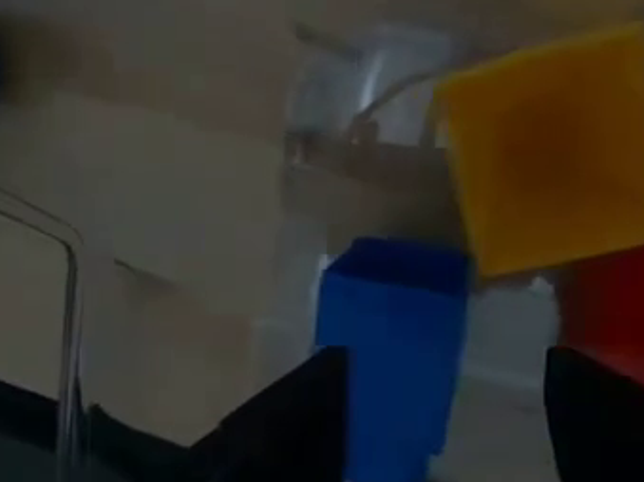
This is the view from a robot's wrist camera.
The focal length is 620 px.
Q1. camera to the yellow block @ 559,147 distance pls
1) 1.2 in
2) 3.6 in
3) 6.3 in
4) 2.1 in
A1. 2

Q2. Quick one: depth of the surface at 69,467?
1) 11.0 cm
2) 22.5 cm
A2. 2

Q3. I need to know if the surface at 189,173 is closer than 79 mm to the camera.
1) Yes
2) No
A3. 2

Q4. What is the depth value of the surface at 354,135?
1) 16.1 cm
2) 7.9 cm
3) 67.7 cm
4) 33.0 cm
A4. 1

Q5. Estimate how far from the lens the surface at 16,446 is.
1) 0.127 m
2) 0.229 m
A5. 2

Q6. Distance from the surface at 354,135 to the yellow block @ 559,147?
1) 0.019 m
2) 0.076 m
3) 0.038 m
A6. 2

